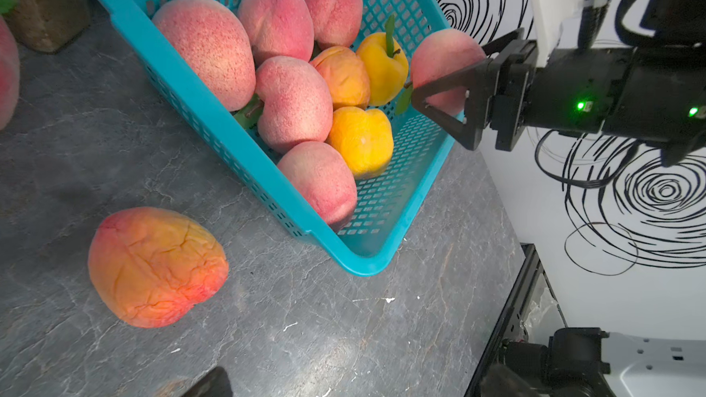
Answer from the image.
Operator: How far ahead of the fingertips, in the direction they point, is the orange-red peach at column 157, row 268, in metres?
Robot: 0.064 metres ahead.
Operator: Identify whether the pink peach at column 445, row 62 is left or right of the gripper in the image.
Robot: I'd say right.
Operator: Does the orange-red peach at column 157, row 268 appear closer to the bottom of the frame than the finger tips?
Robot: No.
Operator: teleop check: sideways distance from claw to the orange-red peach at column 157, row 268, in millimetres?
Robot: 113 millimetres to the left, more or less.
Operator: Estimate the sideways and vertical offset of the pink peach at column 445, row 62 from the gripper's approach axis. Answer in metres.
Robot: The gripper should go 0.081 metres to the right and 0.102 metres up.
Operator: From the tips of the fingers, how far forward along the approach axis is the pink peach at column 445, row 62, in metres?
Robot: That'd be 0.219 metres.
